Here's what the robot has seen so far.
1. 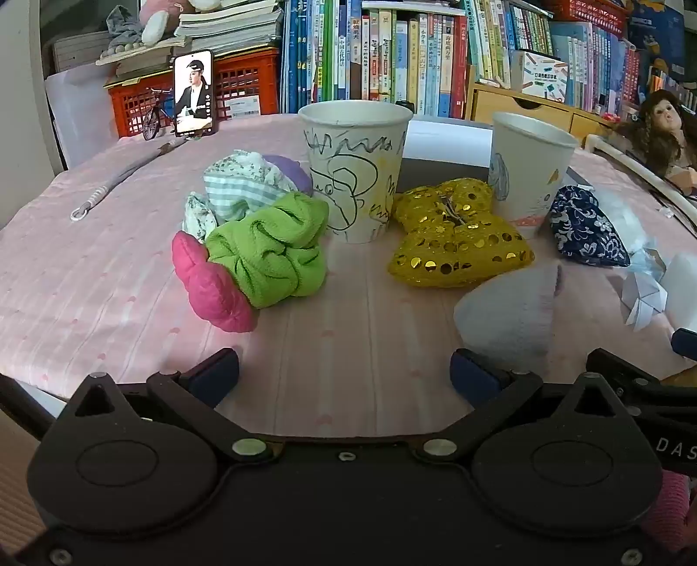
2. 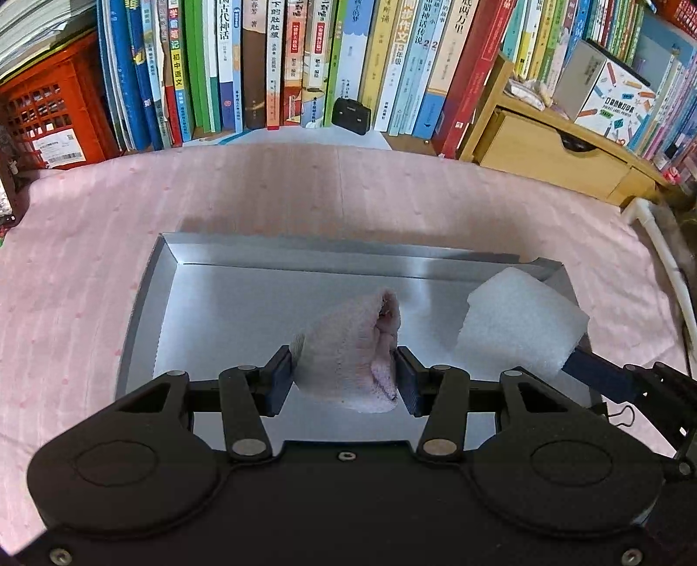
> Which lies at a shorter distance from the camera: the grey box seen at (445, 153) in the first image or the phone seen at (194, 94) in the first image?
Between the grey box seen at (445, 153) in the first image and the phone seen at (194, 94) in the first image, the one that comes first in depth is the grey box.
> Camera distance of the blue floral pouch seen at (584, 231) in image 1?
The image puts the blue floral pouch seen at (584, 231) in image 1 at a depth of 20.5 centimeters.
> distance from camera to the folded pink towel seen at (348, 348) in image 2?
The folded pink towel seen at (348, 348) in image 2 lies at roughly 12.3 centimeters from the camera.
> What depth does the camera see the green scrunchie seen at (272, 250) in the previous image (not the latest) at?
The green scrunchie seen at (272, 250) in the previous image (not the latest) appears at a camera distance of 15.7 centimeters.
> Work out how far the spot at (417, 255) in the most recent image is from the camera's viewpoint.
Along the camera's viewing axis, the spot at (417, 255) in the most recent image is 20.7 centimeters out.
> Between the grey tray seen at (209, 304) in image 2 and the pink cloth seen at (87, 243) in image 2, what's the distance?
Between the grey tray seen at (209, 304) in image 2 and the pink cloth seen at (87, 243) in image 2, the distance is 12.9 centimeters.
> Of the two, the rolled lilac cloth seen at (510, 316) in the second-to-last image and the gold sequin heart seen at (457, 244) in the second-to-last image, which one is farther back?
Looking at the rolled lilac cloth seen at (510, 316) in the second-to-last image and the gold sequin heart seen at (457, 244) in the second-to-last image, the one further back is the gold sequin heart.
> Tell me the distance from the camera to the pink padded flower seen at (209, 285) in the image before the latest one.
The camera is separated from the pink padded flower seen at (209, 285) in the image before the latest one by 13.1 centimeters.
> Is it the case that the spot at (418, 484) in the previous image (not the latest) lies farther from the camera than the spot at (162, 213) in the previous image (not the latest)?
No
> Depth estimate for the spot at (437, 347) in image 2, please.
Relative to the camera, the spot at (437, 347) in image 2 sits at a depth of 19.9 centimeters.
